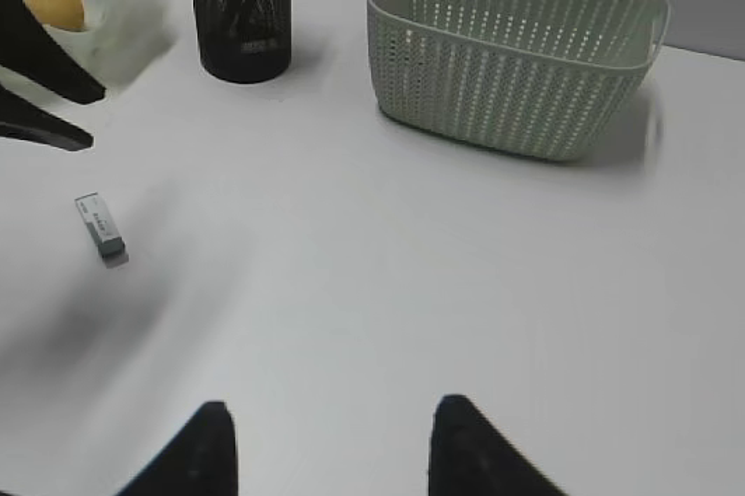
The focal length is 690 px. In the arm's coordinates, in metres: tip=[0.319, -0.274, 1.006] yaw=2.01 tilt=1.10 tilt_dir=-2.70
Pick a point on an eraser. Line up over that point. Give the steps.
Eraser: at (101, 229)
Spot straight below the gripper: below the image
Gap right in the image ≈ -0.142 m
Gap up in the image ≈ 0.252 m
Image right, in the arm's axes = (cos(yaw), sin(yaw)) = (cos(2.01), sin(2.01)) = (-0.425, 0.905)
Image up, in the arm's axes = (-sin(yaw), cos(yaw)) = (-0.905, -0.425)
Move = gap right × image right + gap up × image up = -0.142 × (-0.425, 0.905) + 0.252 × (-0.905, -0.425) = (-0.168, -0.236) m
Target = tip + move = (0.319, -0.274) + (-0.168, -0.236) = (0.151, -0.510) m
Length of the move = √((-0.168)² + (-0.236)²) = 0.290 m
Lined up before the move (within 0.02 m)? 0.290 ≥ 0.02, so no
